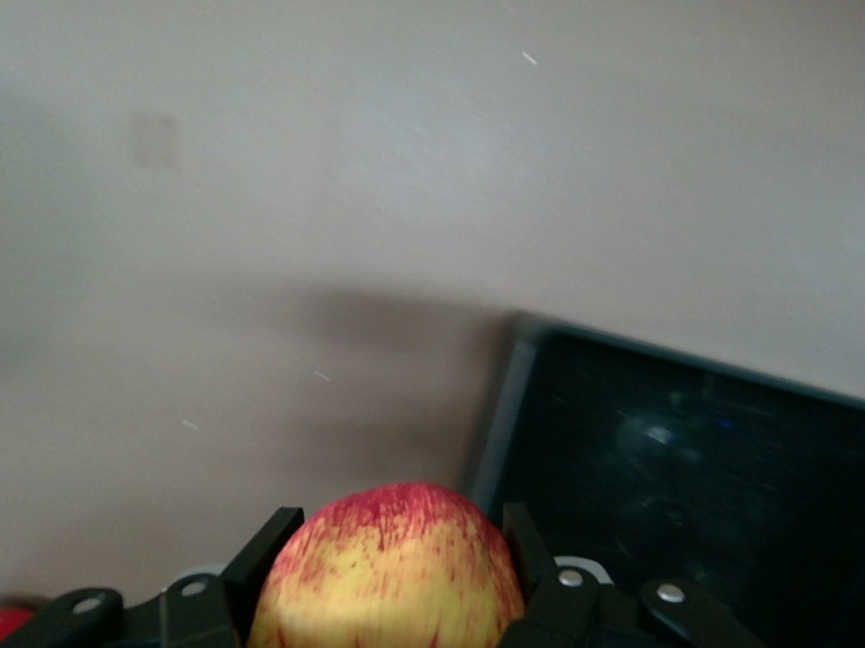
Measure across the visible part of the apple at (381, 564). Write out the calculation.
Physical size: about 5.9 cm
Edge pixels: (273, 564), (512, 564)
Size in pixels = 512 - 273 = 239 px
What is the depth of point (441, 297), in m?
0.319
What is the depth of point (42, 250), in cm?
30.1
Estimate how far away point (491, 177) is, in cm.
30.5
